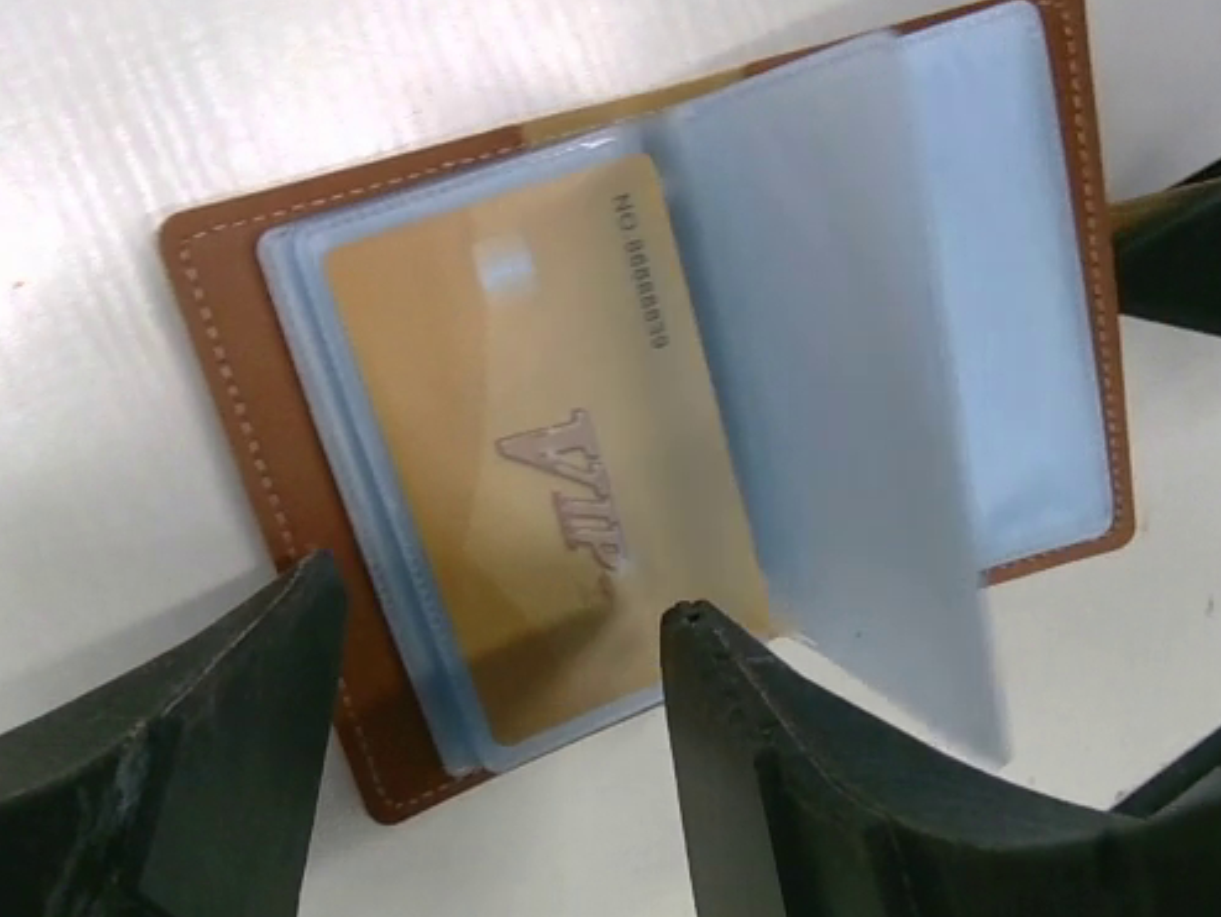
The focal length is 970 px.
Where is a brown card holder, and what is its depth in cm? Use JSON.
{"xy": [211, 240], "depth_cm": 14.0}
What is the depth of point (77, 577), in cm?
14.4
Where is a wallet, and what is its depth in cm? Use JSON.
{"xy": [755, 339], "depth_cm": 16.6}
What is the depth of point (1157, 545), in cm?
23.1
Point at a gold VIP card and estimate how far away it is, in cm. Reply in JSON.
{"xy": [517, 322], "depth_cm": 15.1}
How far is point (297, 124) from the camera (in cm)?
14.4
